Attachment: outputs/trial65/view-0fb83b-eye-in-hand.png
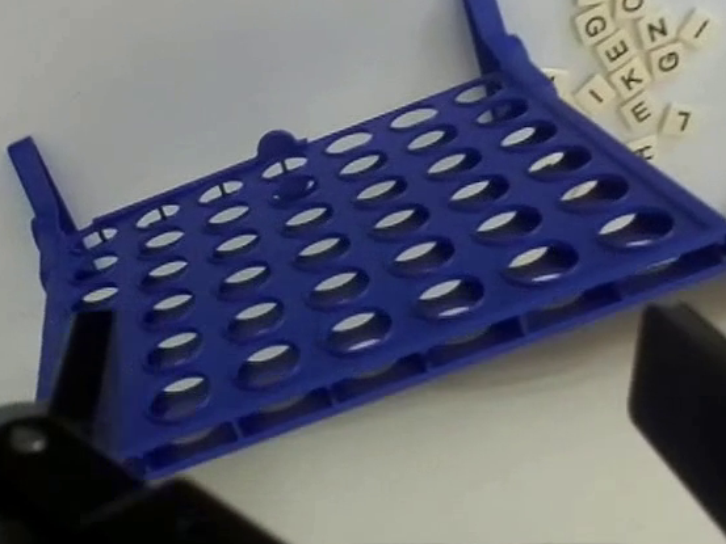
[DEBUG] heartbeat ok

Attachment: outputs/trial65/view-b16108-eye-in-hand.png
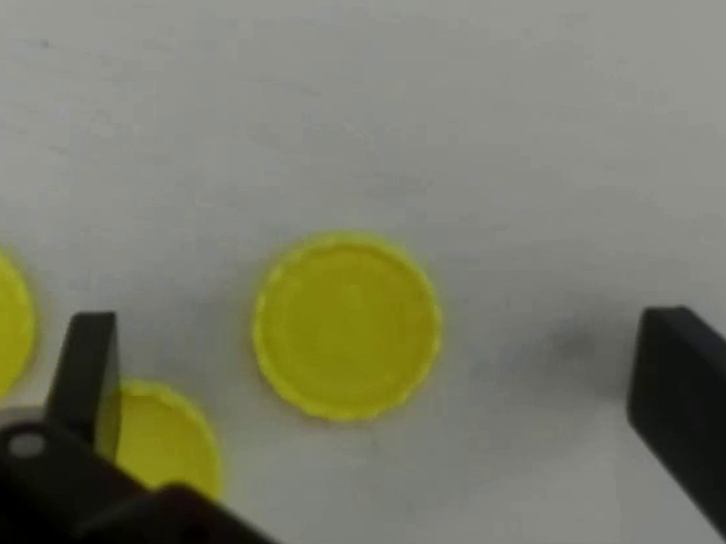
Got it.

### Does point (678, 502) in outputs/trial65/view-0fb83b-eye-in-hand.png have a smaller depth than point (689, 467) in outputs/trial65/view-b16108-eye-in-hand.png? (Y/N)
N

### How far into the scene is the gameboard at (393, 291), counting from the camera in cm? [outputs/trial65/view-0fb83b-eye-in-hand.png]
37.0 cm

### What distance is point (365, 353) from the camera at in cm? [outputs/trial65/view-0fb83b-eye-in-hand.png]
34.5 cm

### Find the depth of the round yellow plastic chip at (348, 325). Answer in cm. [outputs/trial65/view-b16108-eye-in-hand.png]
16.5 cm

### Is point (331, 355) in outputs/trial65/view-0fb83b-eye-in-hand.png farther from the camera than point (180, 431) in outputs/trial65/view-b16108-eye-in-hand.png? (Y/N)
Y

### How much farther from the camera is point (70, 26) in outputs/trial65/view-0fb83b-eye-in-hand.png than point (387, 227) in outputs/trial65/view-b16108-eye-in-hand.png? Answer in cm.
32.6 cm

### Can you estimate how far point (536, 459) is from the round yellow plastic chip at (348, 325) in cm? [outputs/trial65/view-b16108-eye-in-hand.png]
4.2 cm

